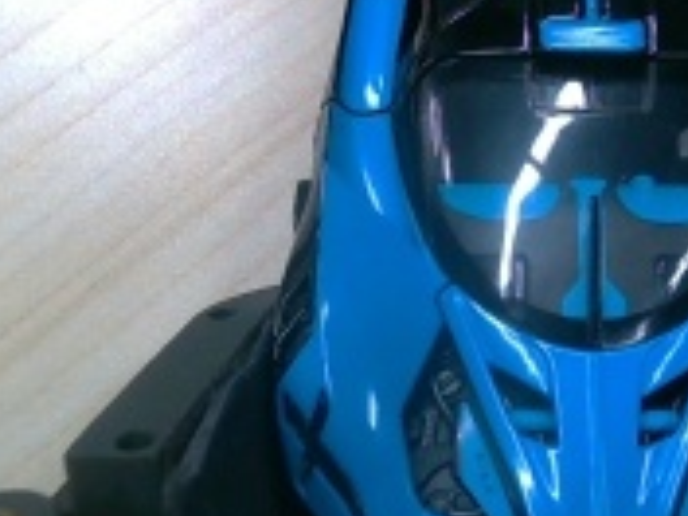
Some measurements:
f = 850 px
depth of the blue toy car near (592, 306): 0.076 m
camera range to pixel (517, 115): 0.084 m
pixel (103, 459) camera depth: 0.065 m
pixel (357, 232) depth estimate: 0.084 m
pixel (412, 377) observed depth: 0.077 m
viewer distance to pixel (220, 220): 0.129 m
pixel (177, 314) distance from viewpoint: 0.121 m
